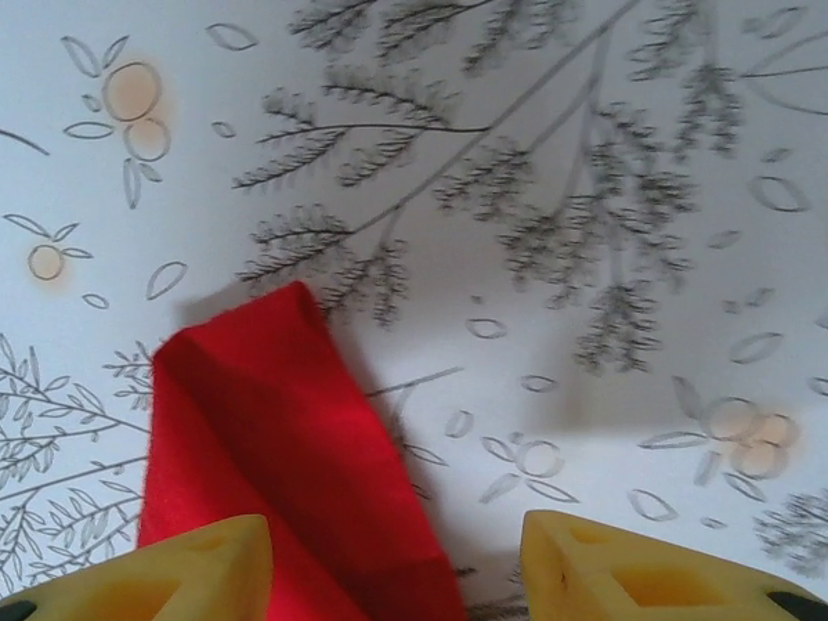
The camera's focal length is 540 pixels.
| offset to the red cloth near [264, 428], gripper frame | Left: 28 mm, up: 4 mm, forward: 27 mm |
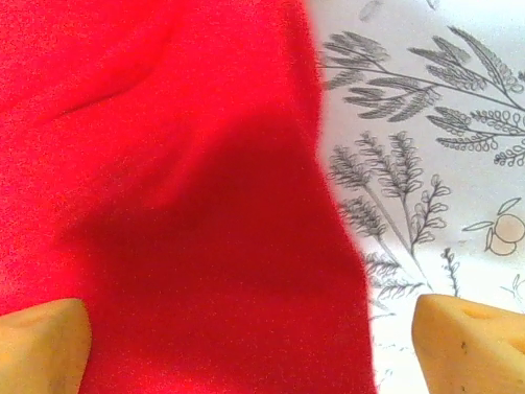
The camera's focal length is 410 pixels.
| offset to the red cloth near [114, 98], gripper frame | Left: 41 mm, up: 36 mm, forward: 51 mm |
